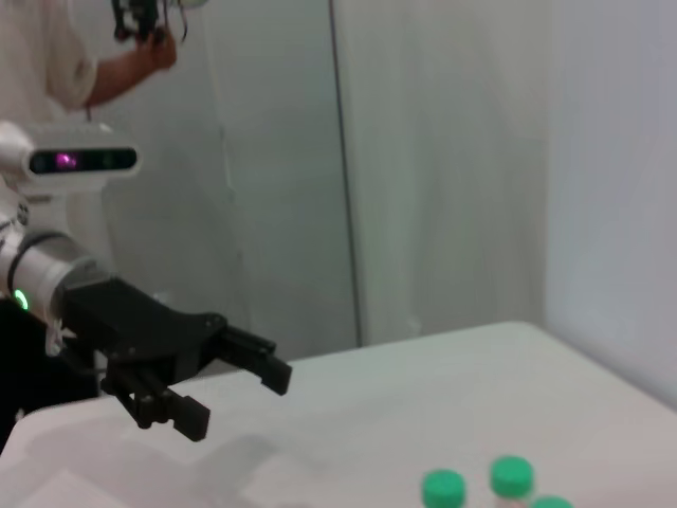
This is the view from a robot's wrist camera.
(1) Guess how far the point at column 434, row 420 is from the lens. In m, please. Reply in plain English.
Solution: Seen from the camera, the point at column 434, row 420 lies at a depth of 0.610 m.
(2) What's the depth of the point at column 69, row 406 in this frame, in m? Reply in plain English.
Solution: The range from the camera to the point at column 69, row 406 is 0.685 m.
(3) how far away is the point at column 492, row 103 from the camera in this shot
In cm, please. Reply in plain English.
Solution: The camera is separated from the point at column 492, row 103 by 87.0 cm.
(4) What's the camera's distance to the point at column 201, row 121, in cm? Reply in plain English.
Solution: The point at column 201, row 121 appears at a camera distance of 177.6 cm.
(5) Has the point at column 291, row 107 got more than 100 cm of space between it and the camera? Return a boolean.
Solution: True
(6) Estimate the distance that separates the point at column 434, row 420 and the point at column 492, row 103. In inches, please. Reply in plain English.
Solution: Between the point at column 434, row 420 and the point at column 492, row 103, the distance is 18.2 in.
